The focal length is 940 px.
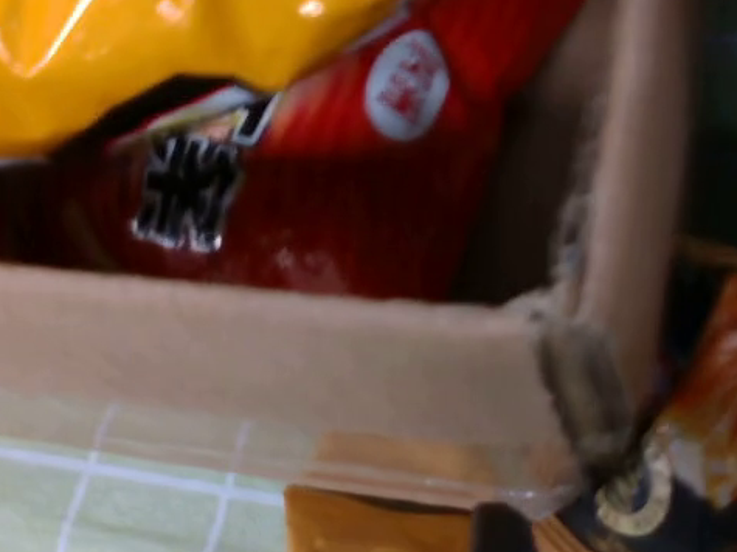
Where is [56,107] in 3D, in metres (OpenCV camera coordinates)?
(-0.064, -0.035, 0.198)

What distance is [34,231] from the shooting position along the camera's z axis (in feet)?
0.803

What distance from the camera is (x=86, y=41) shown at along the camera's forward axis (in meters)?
0.187

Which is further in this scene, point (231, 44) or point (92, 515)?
point (92, 515)

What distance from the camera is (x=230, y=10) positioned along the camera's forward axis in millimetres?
187

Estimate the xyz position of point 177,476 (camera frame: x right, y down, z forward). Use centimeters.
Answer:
(-5.9, 6.2, 28.8)

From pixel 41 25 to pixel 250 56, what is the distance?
0.133 ft

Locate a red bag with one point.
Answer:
(337, 163)

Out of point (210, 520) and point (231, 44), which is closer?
point (231, 44)

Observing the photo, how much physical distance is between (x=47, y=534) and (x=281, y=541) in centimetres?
7.2

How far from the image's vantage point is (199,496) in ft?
0.937

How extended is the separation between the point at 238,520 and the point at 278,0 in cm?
15.9

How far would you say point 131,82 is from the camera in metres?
0.195

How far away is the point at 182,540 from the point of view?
282mm

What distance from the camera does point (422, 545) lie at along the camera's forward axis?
0.771 ft

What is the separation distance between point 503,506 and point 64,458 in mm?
213

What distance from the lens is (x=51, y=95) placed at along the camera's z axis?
0.641 ft
